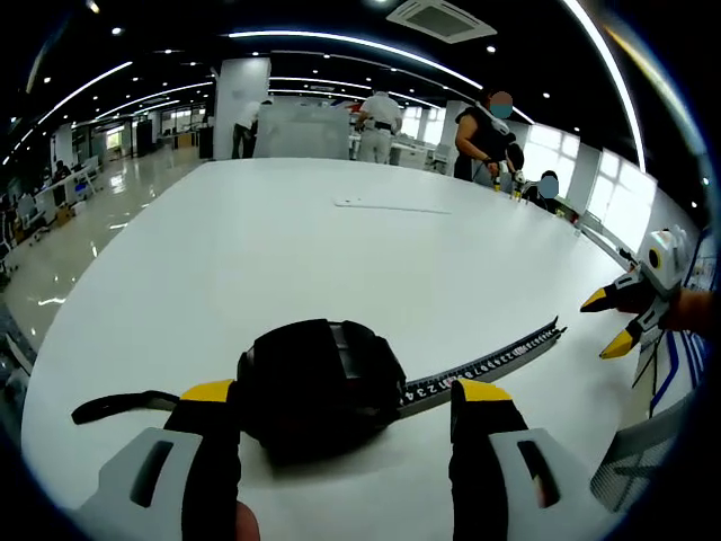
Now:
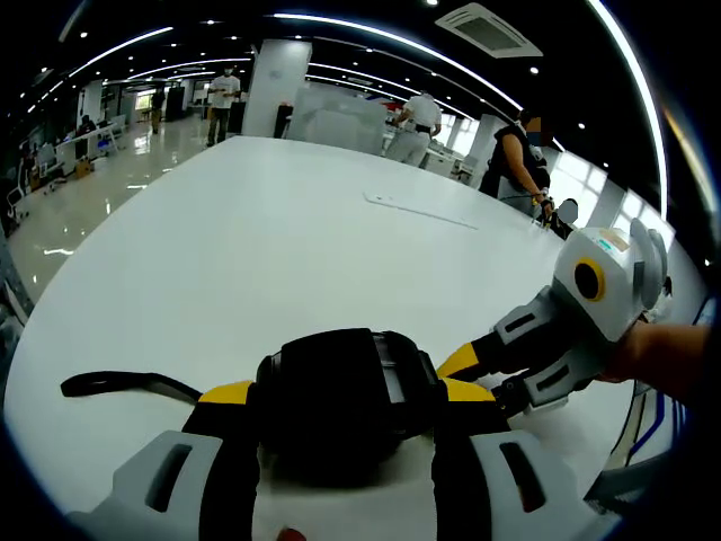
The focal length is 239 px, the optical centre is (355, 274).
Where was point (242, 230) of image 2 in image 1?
[220, 252]
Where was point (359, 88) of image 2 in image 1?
[323, 95]
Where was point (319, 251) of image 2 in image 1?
[293, 261]
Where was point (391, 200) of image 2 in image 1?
[361, 200]
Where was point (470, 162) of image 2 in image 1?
[442, 151]
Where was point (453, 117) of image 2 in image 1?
[419, 109]
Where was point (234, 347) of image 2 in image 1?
[223, 358]
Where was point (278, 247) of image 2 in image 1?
[255, 262]
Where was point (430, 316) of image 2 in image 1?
[406, 304]
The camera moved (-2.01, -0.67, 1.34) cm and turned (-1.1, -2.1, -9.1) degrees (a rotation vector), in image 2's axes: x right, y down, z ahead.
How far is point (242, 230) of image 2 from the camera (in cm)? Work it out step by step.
Match in image 1: (220, 252)
Lens distortion: too large to triangulate
Depth ≈ 27.3 cm
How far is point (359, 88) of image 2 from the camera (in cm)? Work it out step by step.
Match in image 1: (323, 95)
Lens distortion: too large to triangulate
Depth ≈ 505.8 cm
